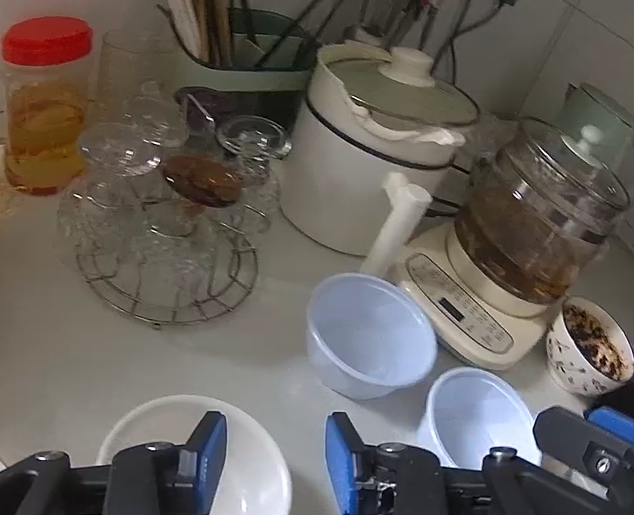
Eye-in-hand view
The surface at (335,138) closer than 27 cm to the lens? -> No
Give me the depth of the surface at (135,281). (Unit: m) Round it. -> Somewhere near 0.41 m.
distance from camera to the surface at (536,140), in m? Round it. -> The depth is 0.45 m.
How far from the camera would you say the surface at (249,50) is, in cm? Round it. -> I'd say 52 cm.
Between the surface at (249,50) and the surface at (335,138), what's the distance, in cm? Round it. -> It comes to 15 cm.
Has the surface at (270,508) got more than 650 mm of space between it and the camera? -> No
